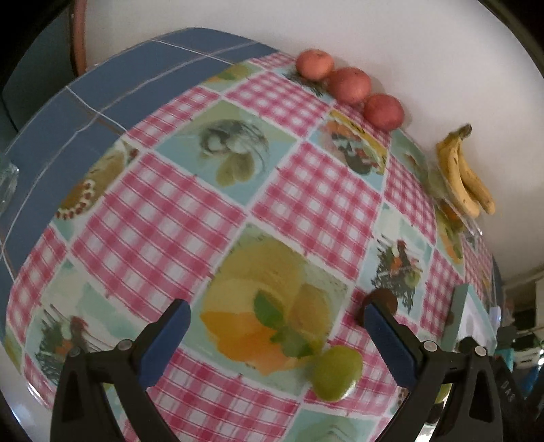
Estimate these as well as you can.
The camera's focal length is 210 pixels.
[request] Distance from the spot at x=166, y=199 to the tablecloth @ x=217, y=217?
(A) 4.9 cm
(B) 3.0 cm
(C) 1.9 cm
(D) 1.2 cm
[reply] A
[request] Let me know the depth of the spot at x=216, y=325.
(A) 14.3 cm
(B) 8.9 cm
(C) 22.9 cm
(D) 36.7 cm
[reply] A
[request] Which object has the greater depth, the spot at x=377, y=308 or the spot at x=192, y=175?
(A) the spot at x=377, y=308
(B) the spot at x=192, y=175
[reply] B
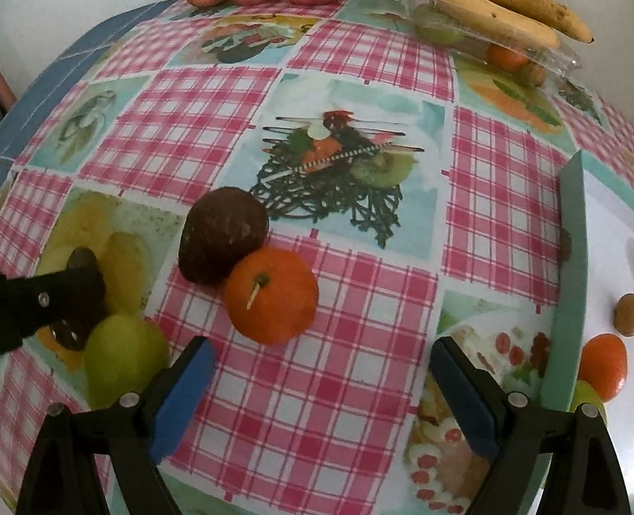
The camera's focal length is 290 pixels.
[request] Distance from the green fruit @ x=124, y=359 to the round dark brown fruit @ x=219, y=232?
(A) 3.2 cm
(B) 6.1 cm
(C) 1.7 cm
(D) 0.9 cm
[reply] B
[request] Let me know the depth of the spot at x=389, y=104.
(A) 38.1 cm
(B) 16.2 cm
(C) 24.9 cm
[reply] B
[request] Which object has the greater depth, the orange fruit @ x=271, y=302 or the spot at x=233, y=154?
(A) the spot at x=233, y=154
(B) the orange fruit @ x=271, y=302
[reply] A
